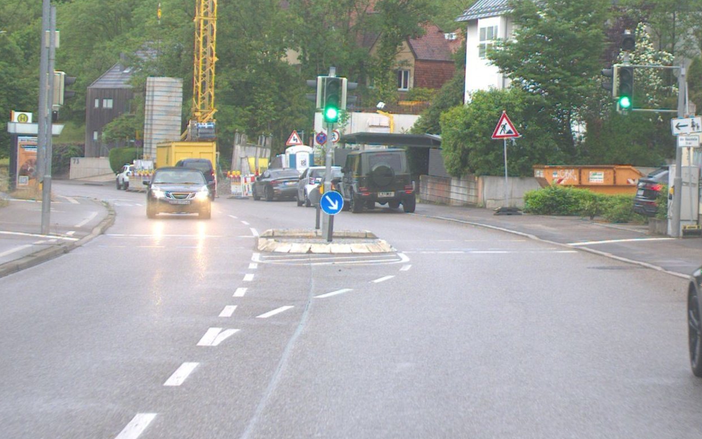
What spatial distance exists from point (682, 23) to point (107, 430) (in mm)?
62641

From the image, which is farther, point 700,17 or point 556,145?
point 700,17

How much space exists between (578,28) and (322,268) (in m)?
37.0

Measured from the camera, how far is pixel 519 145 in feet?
209

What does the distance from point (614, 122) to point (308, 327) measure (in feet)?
157

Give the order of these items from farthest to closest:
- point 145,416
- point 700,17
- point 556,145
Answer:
1. point 700,17
2. point 556,145
3. point 145,416

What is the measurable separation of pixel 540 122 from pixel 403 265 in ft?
119

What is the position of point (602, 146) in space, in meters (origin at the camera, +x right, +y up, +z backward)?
(8.58, 2.46, -66.16)

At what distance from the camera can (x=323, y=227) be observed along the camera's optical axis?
40145 mm

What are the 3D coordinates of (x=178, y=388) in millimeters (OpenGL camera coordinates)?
(-1157, -1127, -13155)

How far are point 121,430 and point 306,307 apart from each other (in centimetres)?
925

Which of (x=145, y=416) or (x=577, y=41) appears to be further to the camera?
(x=577, y=41)

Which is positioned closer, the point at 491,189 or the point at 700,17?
the point at 491,189

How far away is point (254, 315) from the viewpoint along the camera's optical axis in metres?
19.3

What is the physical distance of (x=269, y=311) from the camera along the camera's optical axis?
787 inches

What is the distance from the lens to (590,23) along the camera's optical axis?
63.8 m

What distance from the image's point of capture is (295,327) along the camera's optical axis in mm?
17916

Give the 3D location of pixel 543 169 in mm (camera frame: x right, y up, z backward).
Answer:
(6378, 1636, -64244)

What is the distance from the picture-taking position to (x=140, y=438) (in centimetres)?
1073

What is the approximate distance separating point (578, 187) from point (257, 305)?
35.9 m

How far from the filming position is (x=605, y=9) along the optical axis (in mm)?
65083

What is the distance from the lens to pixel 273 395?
12825 millimetres

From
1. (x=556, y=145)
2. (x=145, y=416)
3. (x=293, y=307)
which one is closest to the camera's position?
(x=145, y=416)
